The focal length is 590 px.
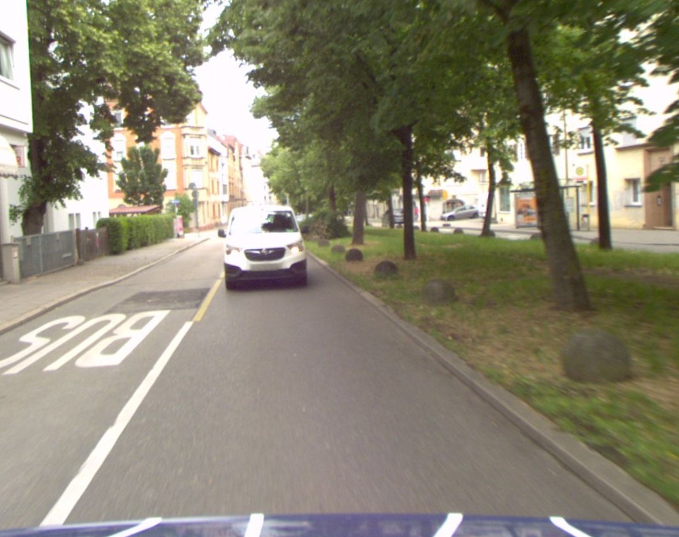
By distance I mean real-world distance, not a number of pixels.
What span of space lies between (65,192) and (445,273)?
16045mm

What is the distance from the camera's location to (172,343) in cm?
795

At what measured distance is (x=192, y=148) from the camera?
57812 mm

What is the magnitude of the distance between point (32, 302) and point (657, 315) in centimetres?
1084

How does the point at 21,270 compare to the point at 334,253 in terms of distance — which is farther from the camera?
the point at 334,253

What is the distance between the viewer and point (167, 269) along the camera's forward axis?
19621 millimetres

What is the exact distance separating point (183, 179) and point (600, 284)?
53.5 metres

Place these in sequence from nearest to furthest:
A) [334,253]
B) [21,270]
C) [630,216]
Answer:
[21,270], [334,253], [630,216]

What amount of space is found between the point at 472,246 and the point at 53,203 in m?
15.9

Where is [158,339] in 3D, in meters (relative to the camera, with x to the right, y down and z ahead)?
(-2.67, 1.02, 8.22)

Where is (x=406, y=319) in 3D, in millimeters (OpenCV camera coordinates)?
(819, 678, 8335)

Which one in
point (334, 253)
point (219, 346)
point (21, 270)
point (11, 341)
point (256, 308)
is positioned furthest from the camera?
point (334, 253)

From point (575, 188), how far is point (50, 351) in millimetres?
34119

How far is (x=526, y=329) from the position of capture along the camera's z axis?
7360 millimetres

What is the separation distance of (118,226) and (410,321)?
66.4ft

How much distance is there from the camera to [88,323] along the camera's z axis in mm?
9741

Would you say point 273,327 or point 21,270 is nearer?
point 273,327

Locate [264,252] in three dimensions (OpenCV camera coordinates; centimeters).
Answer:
(-165, -33, 1197)

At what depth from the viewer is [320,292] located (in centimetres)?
1212

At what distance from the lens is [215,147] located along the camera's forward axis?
71.4 meters

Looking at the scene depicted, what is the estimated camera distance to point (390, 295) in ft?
34.8

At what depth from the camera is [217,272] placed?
17.5 meters

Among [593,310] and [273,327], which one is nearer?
[593,310]
